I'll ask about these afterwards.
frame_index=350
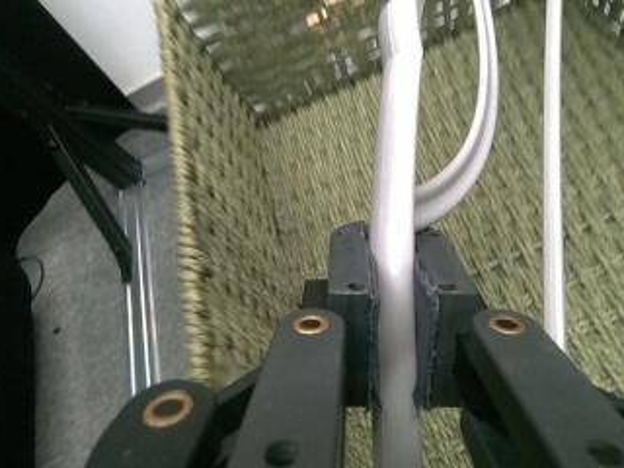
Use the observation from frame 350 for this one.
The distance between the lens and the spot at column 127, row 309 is 42.0 inches.
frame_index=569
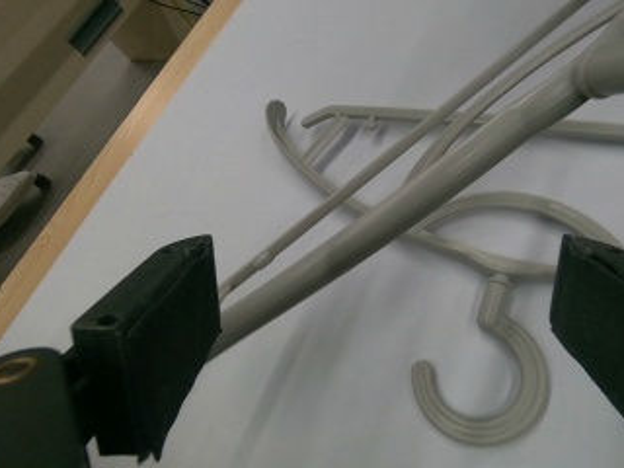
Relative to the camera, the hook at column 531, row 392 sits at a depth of 7.4 inches.
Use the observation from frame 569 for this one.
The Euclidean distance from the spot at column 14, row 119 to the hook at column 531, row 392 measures 58.3 inches.
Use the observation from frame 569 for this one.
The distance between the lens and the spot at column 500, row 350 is 8.0 inches.
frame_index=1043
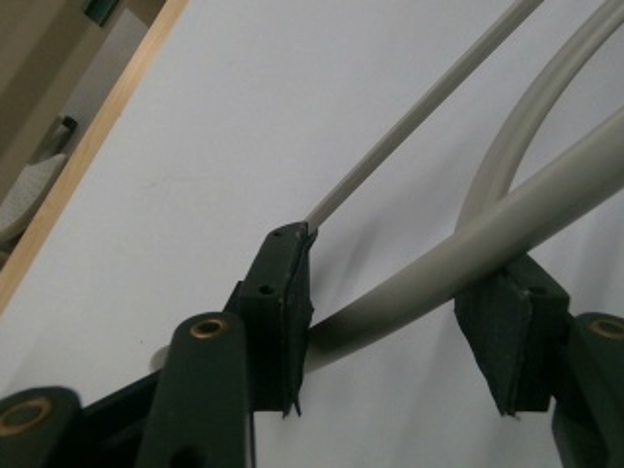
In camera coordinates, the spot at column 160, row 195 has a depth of 11.0 inches.
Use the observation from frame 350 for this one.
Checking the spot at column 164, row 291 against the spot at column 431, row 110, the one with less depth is the spot at column 431, row 110.
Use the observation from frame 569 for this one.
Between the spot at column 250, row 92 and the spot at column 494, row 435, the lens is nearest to the spot at column 494, row 435.
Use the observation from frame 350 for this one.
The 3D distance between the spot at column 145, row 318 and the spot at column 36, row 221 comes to 23.0 inches.
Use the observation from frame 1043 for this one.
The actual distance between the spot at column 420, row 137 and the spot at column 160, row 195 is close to 6.8 inches.
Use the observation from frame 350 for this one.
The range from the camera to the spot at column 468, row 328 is 3.1 inches.
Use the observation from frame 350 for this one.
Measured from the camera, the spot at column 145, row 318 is 40.7 inches away.
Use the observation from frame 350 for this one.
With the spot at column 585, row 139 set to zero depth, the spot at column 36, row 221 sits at 43.2 inches.
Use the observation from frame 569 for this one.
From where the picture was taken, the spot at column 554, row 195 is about 9.0 inches away.
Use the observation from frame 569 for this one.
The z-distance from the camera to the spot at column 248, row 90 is 16.0 inches.
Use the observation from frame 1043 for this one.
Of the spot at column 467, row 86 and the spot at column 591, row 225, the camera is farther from the spot at column 467, row 86.
